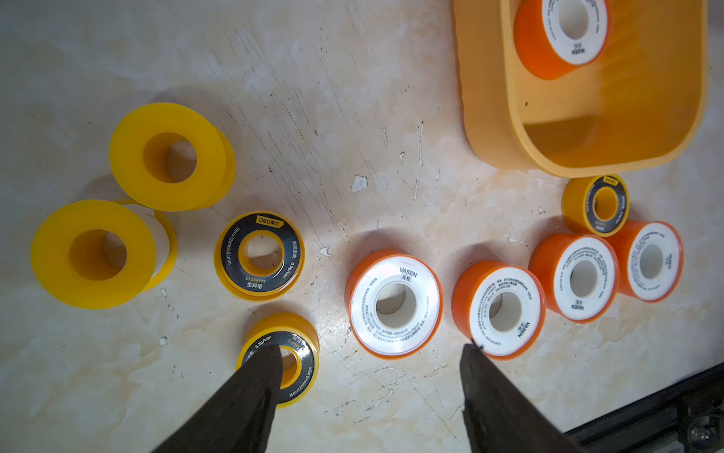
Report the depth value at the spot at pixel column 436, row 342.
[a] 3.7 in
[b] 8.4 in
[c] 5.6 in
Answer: b
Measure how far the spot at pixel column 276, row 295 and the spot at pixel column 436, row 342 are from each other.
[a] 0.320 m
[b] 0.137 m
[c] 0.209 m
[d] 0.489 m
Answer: b
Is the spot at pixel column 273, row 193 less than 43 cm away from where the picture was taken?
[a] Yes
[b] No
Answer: a
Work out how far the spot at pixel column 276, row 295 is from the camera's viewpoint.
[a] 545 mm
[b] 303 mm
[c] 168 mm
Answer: c
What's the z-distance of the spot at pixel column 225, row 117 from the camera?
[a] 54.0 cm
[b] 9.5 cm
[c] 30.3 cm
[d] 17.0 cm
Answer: d
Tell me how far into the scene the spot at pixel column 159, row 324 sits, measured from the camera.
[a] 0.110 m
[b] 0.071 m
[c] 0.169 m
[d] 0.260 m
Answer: c
